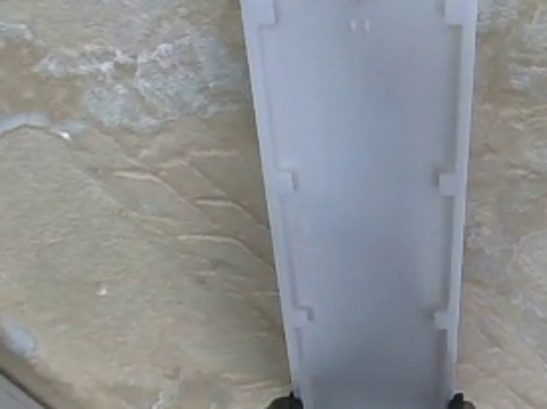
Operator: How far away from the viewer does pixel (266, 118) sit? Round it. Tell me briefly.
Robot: About 11 cm.
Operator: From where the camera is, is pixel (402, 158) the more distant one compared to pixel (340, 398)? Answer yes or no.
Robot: No
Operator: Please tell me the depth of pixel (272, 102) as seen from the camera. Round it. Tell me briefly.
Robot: It's 11 cm away.
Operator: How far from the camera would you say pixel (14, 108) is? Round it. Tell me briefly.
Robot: Depth: 12 cm.
